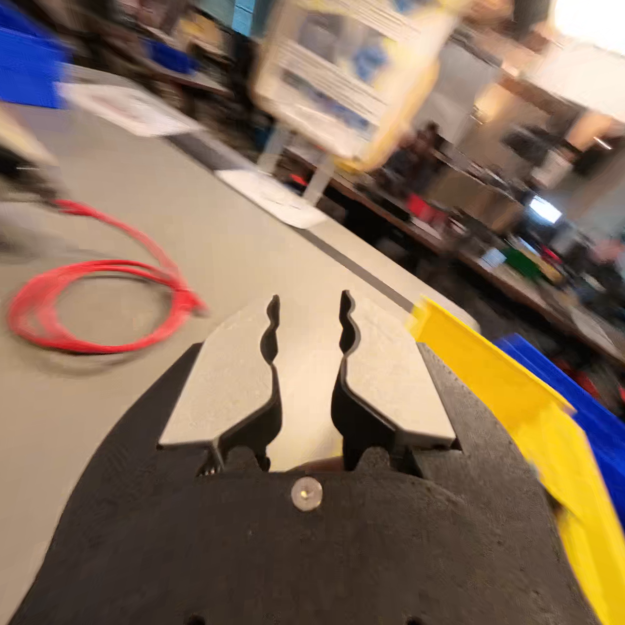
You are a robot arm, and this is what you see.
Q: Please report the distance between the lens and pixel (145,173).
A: 47.7 cm
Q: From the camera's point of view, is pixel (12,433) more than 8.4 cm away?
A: Yes
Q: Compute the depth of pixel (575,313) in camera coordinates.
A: 171.4 cm
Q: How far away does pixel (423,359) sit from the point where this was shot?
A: 8.6 cm
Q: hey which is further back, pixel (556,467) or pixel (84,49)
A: Pixel (84,49)
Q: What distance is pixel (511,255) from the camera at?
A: 185.5 cm
